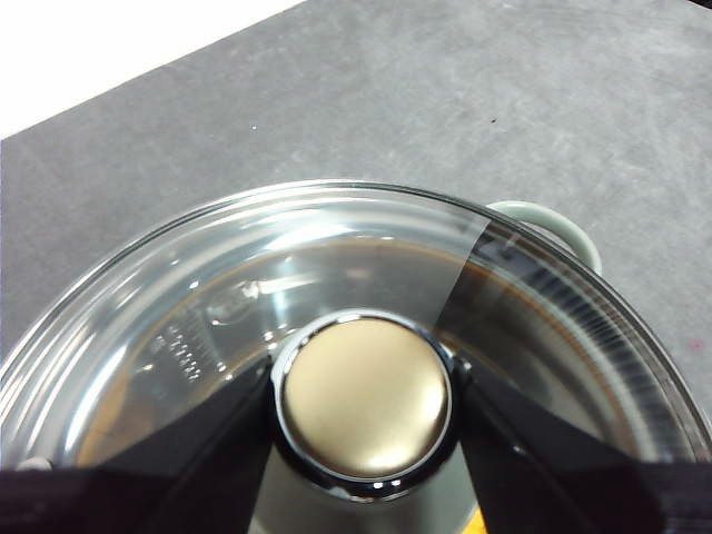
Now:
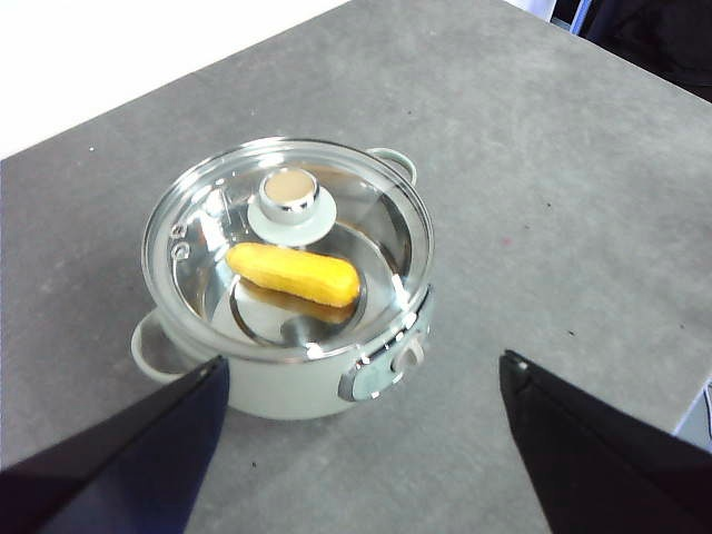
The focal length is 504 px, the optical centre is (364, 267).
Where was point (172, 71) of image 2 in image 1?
[132, 65]
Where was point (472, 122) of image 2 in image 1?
[591, 135]
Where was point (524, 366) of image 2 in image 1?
on the gripper
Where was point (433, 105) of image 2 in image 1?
[527, 108]
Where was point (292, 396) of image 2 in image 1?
out of view
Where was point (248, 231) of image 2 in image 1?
hidden
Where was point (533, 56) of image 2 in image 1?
[654, 36]
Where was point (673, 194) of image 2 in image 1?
out of view
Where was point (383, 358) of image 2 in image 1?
out of view
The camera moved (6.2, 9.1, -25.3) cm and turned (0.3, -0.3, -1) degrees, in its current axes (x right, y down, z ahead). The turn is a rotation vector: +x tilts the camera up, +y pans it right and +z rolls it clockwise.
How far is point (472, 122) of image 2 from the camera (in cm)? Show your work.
In image 1: (591, 135)
Lens distortion: small
Without the rotation = (591, 135) rotated by (-0.3, 0.3, 1) degrees = (596, 142)
Parallax in x = 596 - 472 = 124 px
Pixels from centre = 596 - 364 = 232 px
Depth = (focal length · move right - pixels from centre · move ahead) / parallax = (504 · 6.2 - 232 · (-25.3)) / 124 = (3124.8 - (-5869.6)) / 124 = 8994.4 / 124 = 72.5 cm
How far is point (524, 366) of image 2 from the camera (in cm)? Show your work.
In image 1: it moves with the camera, so can't triangulate
Estimated depth ≈ 11.7 cm
